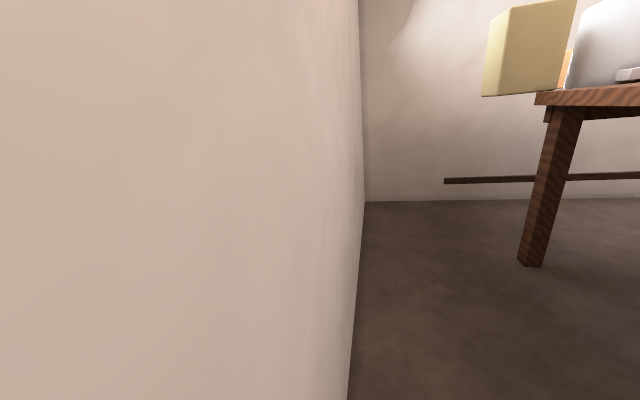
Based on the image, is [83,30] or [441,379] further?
[441,379]

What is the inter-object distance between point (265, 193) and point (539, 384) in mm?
996

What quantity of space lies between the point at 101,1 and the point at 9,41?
1.40 inches

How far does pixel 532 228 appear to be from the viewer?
107.4cm

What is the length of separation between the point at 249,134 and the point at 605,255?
5.843 ft

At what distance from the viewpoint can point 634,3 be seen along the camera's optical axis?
807 millimetres

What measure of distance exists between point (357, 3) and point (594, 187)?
6.938 feet

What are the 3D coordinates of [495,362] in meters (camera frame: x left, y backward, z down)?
(-0.559, -0.753, 0.517)

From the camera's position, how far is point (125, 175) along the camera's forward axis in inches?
3.54

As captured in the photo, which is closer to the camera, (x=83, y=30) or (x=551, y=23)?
(x=83, y=30)

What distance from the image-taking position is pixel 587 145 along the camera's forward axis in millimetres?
1626

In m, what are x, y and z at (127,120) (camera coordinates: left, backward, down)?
(0.074, -0.091, -0.031)

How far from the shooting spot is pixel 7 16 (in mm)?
61

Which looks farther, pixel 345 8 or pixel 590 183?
pixel 590 183

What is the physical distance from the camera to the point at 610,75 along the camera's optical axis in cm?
88.7

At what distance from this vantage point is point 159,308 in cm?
10.3

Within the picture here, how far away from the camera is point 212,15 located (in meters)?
0.140

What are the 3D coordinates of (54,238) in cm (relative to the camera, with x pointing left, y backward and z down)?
(7.8, -7.0, 1.1)

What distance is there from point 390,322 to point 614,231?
1.473 metres

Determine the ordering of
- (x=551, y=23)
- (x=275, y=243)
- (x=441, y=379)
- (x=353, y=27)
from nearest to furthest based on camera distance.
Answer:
(x=275, y=243) → (x=441, y=379) → (x=551, y=23) → (x=353, y=27)

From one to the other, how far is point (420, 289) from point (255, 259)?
1.082 meters

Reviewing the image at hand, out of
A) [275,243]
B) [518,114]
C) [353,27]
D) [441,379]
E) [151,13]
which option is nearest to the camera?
[151,13]

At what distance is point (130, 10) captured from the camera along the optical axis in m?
0.093
